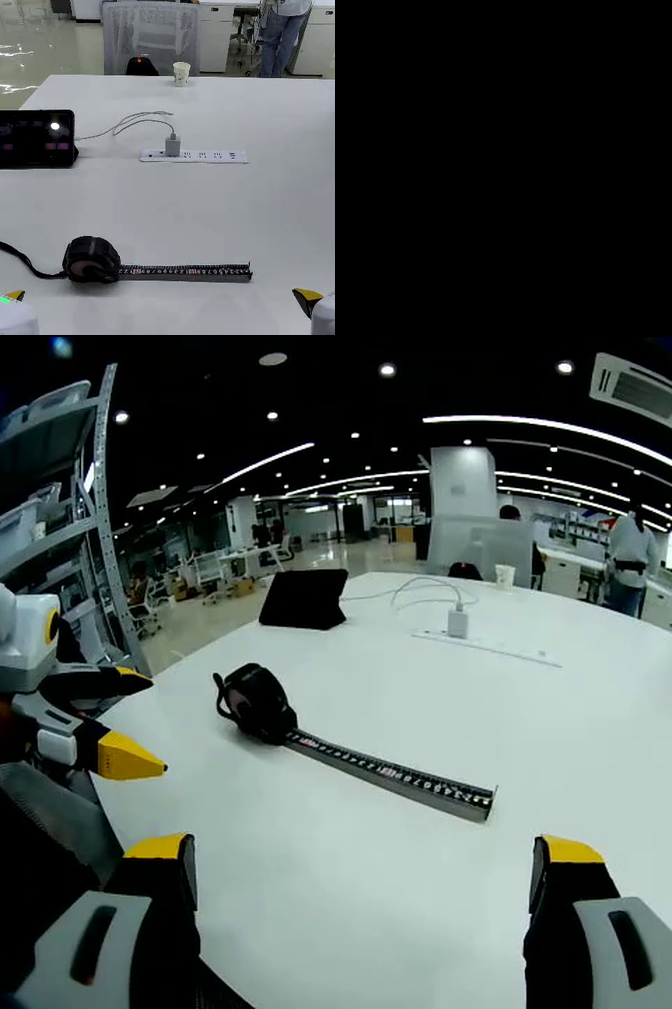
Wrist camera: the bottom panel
Range to the end hook at pixel (481, 806) in cm? Roughly is fine.
=> roughly 21 centimetres
Range to the spot at pixel (394, 703) in cm? Roughly is fine.
=> roughly 37 centimetres
Range to the spot at pixel (524, 641) in cm? Roughly is fine.
=> roughly 49 centimetres
Range to the spot at pixel (449, 590) in cm? Roughly is fine.
=> roughly 85 centimetres
